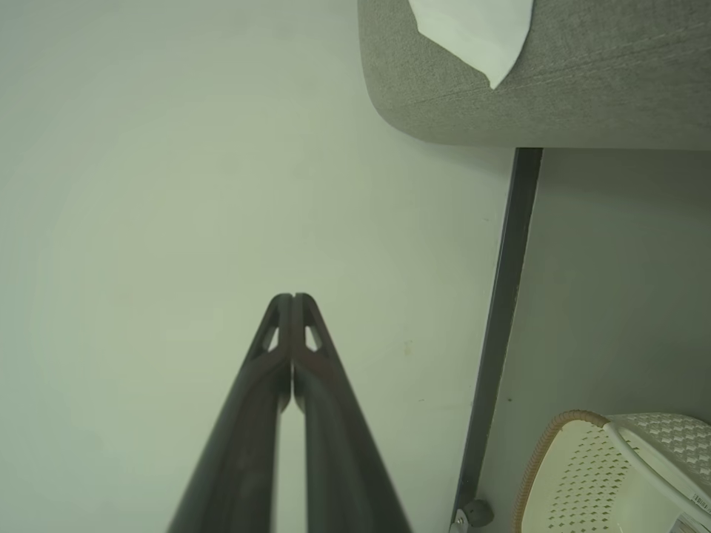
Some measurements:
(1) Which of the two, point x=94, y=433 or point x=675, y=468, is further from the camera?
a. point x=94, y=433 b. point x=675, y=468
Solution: a.
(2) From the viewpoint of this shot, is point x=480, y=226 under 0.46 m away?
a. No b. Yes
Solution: a.
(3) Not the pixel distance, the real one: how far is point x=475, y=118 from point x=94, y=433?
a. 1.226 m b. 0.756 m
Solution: b.
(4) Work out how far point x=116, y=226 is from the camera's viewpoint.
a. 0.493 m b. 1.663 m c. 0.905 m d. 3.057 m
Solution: a.
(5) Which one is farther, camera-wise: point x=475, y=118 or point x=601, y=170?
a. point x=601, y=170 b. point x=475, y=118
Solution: a.
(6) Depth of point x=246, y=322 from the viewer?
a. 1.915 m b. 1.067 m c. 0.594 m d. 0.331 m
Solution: c.
